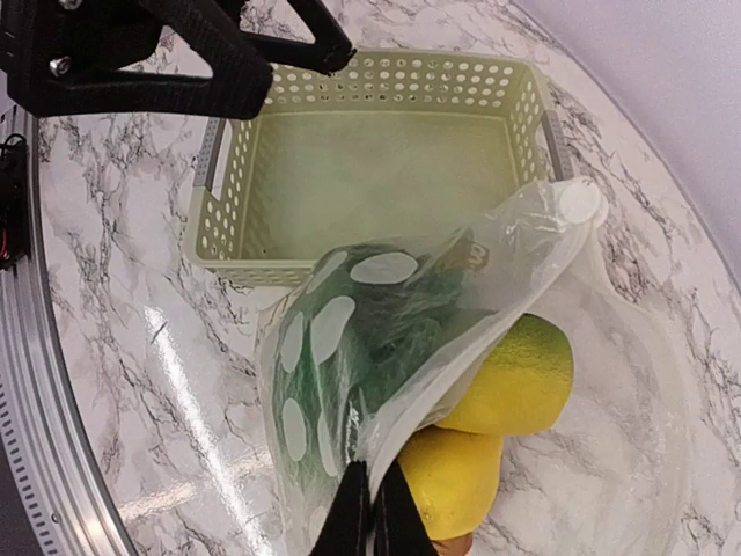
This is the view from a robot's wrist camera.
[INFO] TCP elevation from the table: 22.7 centimetres
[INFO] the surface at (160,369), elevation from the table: 0.0 centimetres
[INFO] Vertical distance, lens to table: 33.1 centimetres
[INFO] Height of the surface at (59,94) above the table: 27.0 centimetres
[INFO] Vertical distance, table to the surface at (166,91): 26.3 centimetres
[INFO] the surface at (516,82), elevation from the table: 5.7 centimetres
